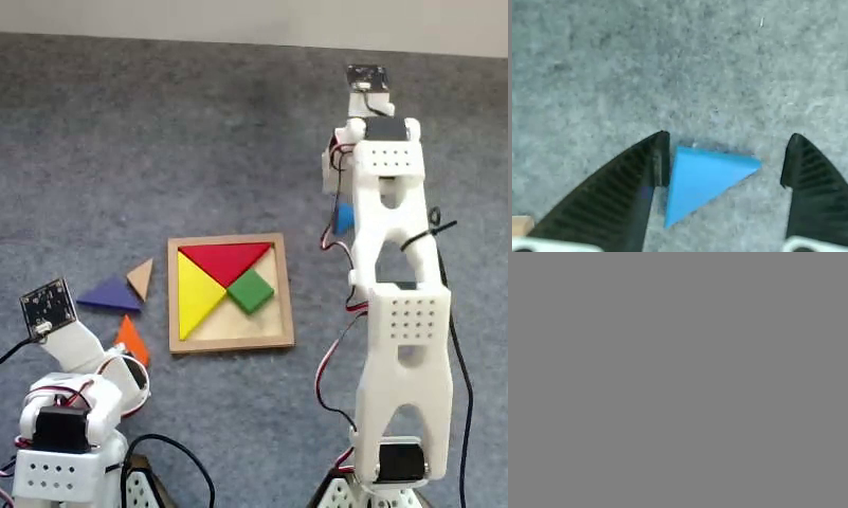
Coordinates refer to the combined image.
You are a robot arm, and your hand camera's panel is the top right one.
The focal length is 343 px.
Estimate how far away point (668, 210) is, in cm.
14.0
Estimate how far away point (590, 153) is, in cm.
14.4
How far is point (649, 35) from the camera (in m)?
0.14
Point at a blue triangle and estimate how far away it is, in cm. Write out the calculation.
Pixel: (703, 178)
Edge pixels: (682, 146), (715, 197)
Size in the image = √((715 - 682)² + (197 - 146)²) = 61 px
Actual size ≈ 2.4 cm
Distance = focal length · actual size / size in the image = 343 · 2.4 / 61 = 13.5 cm
